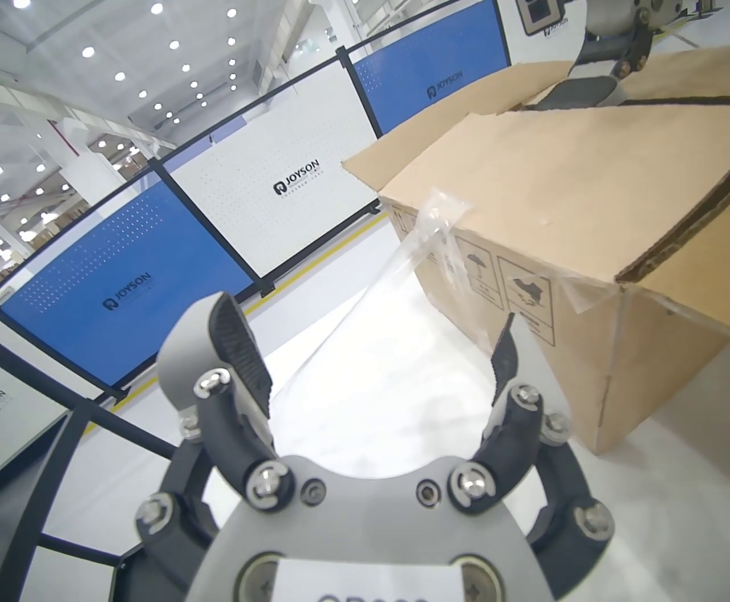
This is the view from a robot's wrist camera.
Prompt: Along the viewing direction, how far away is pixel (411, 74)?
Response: about 2.154 meters

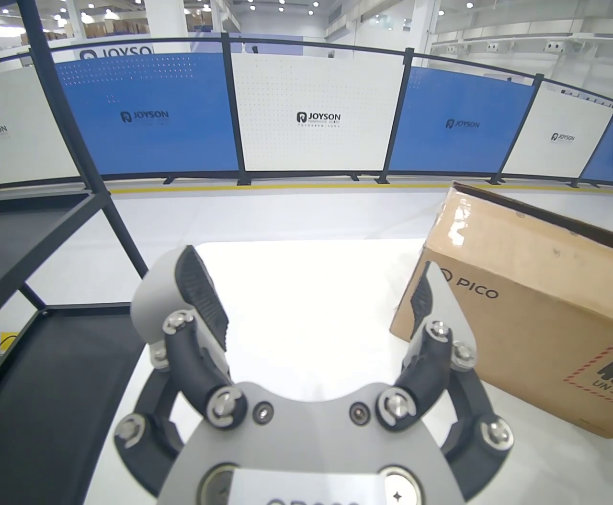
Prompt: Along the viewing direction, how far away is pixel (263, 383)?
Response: about 0.285 meters

